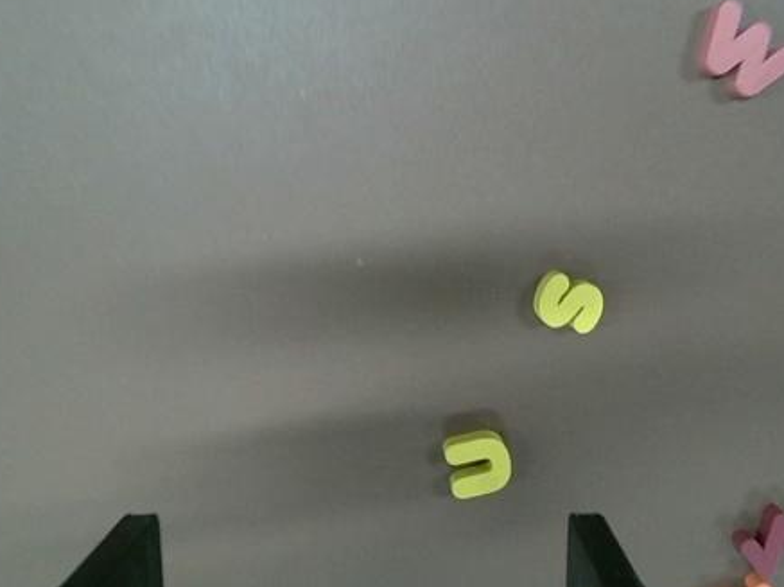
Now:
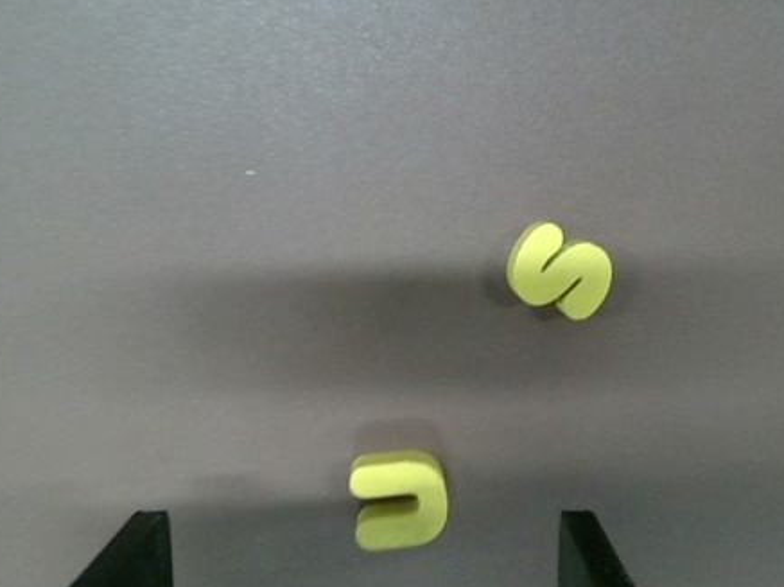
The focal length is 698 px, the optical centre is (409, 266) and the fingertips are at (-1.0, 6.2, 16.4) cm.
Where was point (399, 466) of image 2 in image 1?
[476, 442]
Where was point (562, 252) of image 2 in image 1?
[569, 291]
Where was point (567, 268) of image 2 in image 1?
[574, 301]
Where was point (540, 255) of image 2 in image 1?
[556, 295]
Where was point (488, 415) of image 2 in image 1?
[531, 400]
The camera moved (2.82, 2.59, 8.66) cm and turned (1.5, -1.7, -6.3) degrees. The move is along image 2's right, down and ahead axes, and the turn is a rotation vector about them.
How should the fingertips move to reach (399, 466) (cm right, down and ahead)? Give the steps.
Match in image 1: (476, 442)
Lens distortion: small
With the camera's turn undone = (476, 442) rotated by (-1.5, 1.7, 6.3) degrees = (477, 470)
Parallax in x = 477 - 399 = 78 px
Pixels from centre = 477 - 409 = 68 px
Depth = (focal length * move right - pixels from centre * move ahead) / parallax = (698 * 2.82 - 68 * 8.66) / 78 = (1968.36 - 588.88) / 78 = 1379.48 / 78 = 17.7 cm
Right of the camera = (x - centre x) * depth / focal length = (399 - 409) * 17.7 / 698 = -0.3 cm
Down from the camera = (y - centre y) * depth / focal length = (466 - 266) * 17.7 / 698 = 5.1 cm
From the fingertips = (right, down, depth) - fingertips = (-0.3, 5.1, 17.7) - (-1.0, 6.2, 16.4) = (0.7, -1.1, 1.3) cm
Between the fingers? maybe
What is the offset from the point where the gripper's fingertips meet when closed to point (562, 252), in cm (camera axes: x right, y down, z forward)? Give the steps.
Match in image 1: (569, 291)
Lens distortion: small
With the camera's turn undone = (569, 291) rotated by (-1.5, 1.7, 6.3) degrees = (586, 328)
Parallax in y = 328 - 252 = 76 px
Pixels from centre = 328 - 266 = 62 px
Depth = (focal length * move down - pixels from centre * move ahead) / parallax = (698 * 2.59 - 62 * 8.66) / 76 = (1807.82 - 536.92) / 76 = 1270.9 / 76 = 16.7 cm
Right of the camera = (x - centre x) * depth / focal length = (562 - 409) * 16.7 / 698 = 3.7 cm
Down from the camera = (y - centre y) * depth / focal length = (252 - 266) * 16.7 / 698 = -0.3 cm
From the fingertips = (right, down, depth) - fingertips = (3.7, -0.3, 16.7) - (-1.0, 6.2, 16.4) = (4.7, -6.5, 0.3) cm
Between the fingers? no
